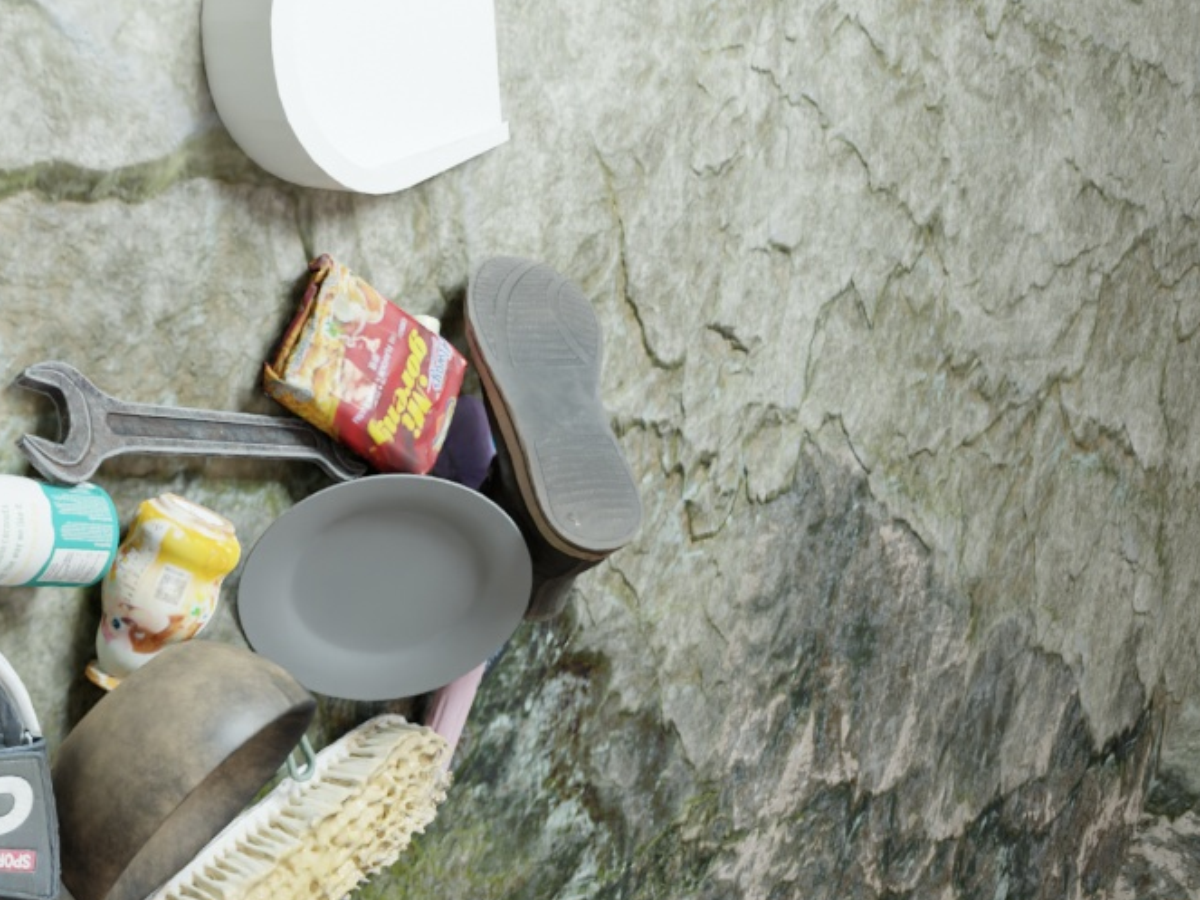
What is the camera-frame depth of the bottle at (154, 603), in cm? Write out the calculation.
Opposite edges: (196, 503), (106, 690)
Actual span parallel to the image plane ≈ 11.3 cm
Apparent span = √((196 − 106)² + (690 − 503)²) = 208 px
Focal length ≈ 1660 px
Distance = focal length × actual span / apparent span = 1660 × 11.3 / 208 = 90.2 cm
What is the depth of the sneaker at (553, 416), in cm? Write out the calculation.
Opposite edges: (486, 259), (564, 600)
Actual span parallel to the image plane ≈ 22.6 cm
Apparent span = √((564 − 486)² + (600 − 259)²) = 350 px
Distance = focal length × actual span / apparent span = 1660 × 22.6 / 350 = 107.2 cm
